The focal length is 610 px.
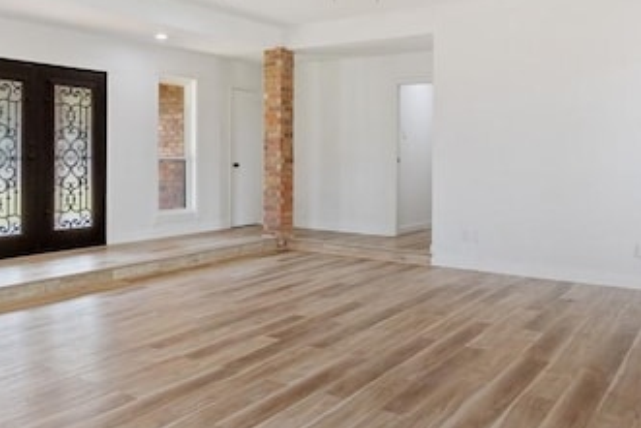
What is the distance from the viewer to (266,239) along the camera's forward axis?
7.86 metres

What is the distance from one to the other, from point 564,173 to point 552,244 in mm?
715

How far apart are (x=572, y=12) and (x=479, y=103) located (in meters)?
1.25

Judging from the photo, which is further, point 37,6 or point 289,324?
point 37,6

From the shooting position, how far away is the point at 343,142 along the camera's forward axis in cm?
865

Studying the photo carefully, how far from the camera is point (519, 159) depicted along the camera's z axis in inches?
248

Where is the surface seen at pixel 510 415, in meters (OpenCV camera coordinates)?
(0.90, 0.94, 3.10)

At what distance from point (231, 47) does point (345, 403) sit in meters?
5.59

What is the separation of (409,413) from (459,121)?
13.7 feet

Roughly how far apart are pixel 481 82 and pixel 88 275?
14.5ft

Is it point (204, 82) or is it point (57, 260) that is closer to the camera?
point (57, 260)

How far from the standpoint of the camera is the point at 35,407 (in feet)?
10.1

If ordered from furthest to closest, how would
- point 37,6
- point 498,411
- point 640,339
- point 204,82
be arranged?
point 204,82, point 37,6, point 640,339, point 498,411

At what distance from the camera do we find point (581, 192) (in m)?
5.99

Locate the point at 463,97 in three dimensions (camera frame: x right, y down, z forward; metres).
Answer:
(1.54, -1.27, 6.56)

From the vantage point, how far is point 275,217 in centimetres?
794

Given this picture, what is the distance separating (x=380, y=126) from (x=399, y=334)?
444cm

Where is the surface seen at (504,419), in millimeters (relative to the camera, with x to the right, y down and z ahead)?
(859, 948, 3054)

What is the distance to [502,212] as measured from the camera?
21.2 feet

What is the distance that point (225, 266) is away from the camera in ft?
22.4

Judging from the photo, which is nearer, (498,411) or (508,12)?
(498,411)

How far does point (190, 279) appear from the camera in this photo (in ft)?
19.9

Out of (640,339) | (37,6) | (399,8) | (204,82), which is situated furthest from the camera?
(204,82)
